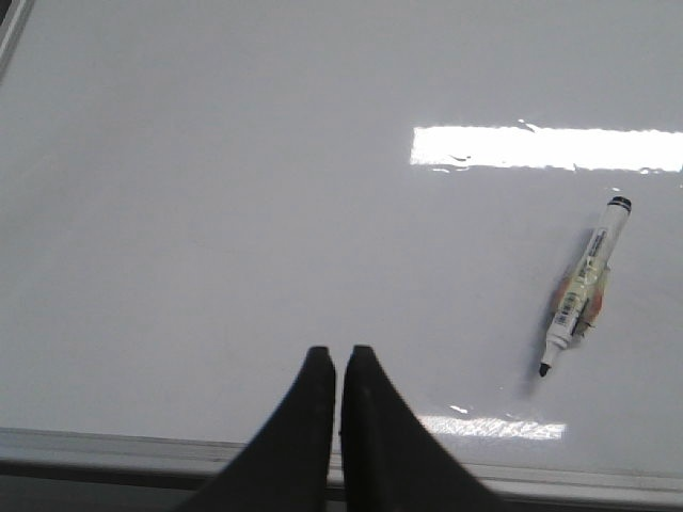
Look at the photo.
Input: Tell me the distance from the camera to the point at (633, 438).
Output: Looks like 33 centimetres.
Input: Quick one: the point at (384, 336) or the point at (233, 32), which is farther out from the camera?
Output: The point at (233, 32) is further.
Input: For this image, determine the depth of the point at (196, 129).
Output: Roughly 41 centimetres from the viewpoint.
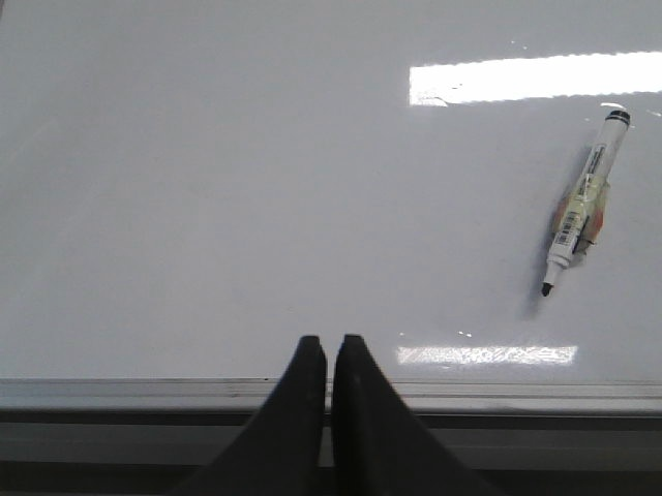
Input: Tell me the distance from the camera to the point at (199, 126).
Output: Looks like 39 centimetres.
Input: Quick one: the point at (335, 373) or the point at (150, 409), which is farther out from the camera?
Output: The point at (150, 409) is further.
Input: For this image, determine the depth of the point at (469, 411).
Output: Roughly 31 centimetres from the viewpoint.
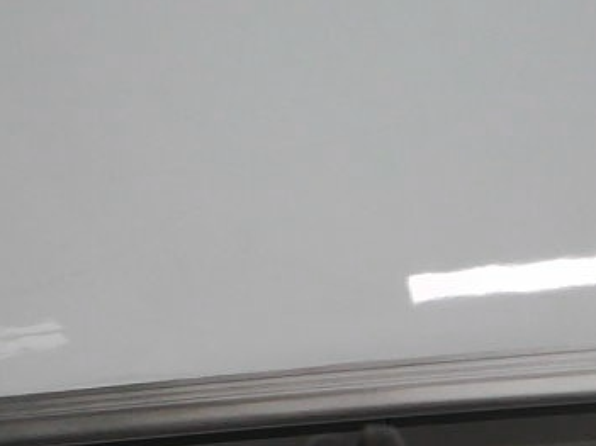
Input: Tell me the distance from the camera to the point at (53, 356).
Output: Looks like 34 centimetres.
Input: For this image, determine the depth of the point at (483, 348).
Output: Roughly 30 centimetres from the viewpoint.
